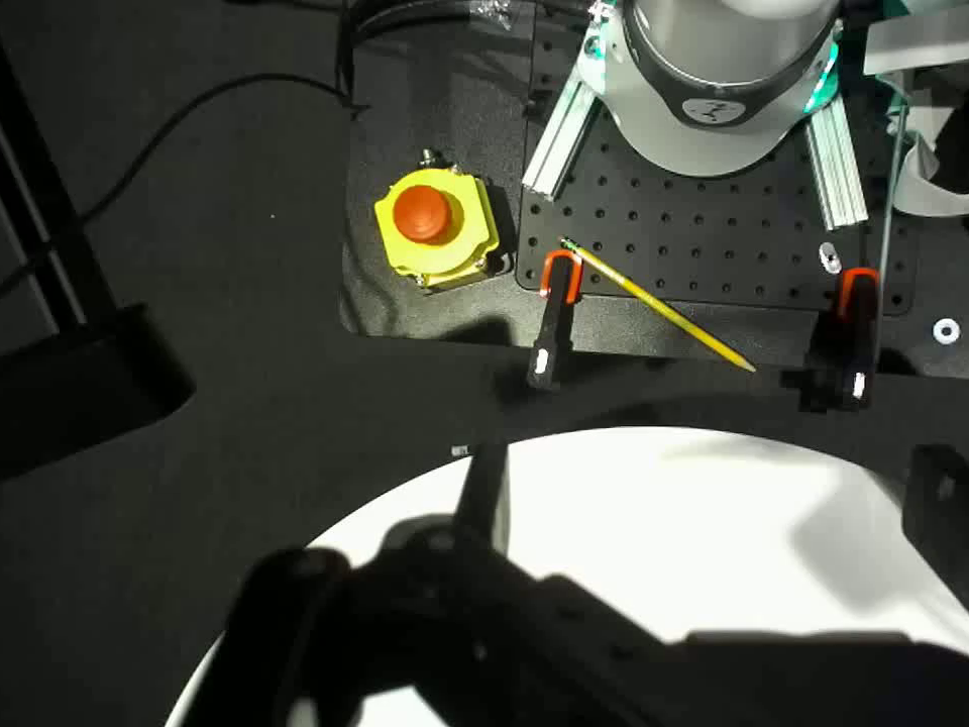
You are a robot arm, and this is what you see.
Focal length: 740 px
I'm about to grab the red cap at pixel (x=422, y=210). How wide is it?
I'd estimate 1.7 inches.

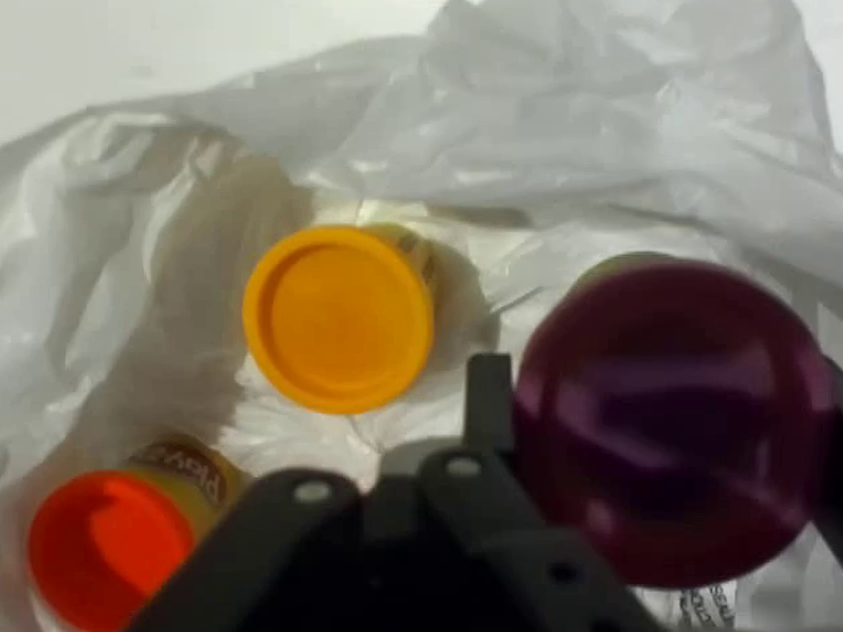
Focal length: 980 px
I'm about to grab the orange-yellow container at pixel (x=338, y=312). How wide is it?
I'd estimate 2.0 inches.

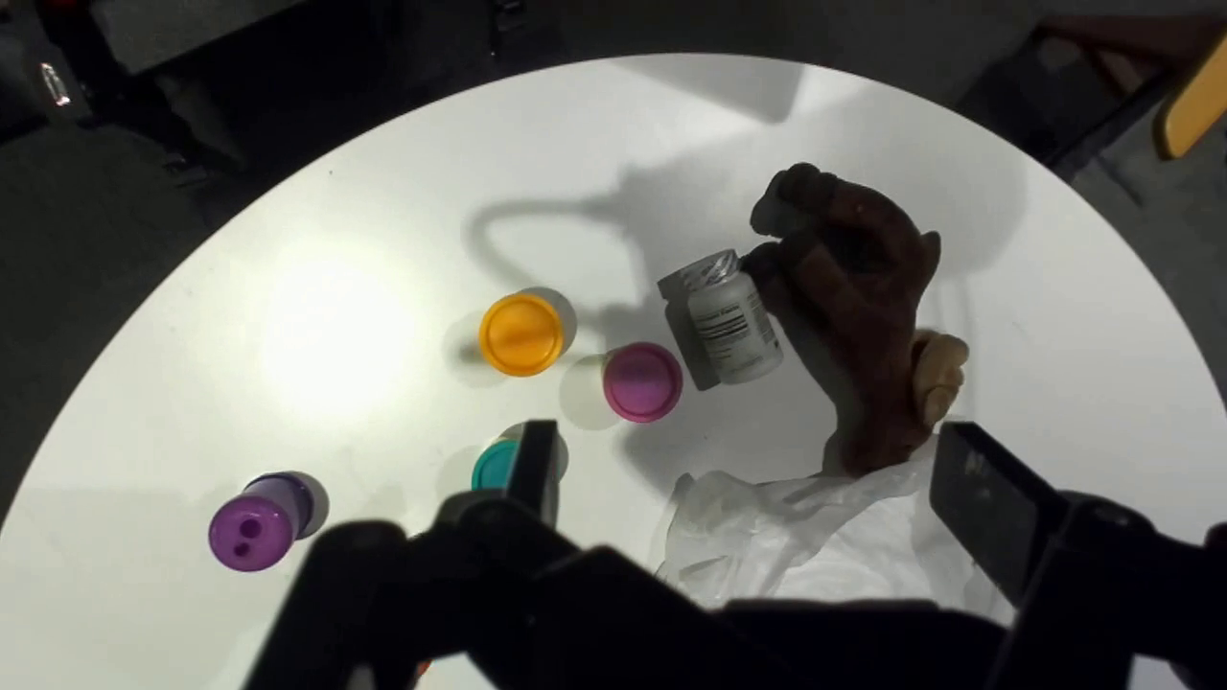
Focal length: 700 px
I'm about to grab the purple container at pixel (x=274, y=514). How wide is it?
I'd estimate 1.6 inches.

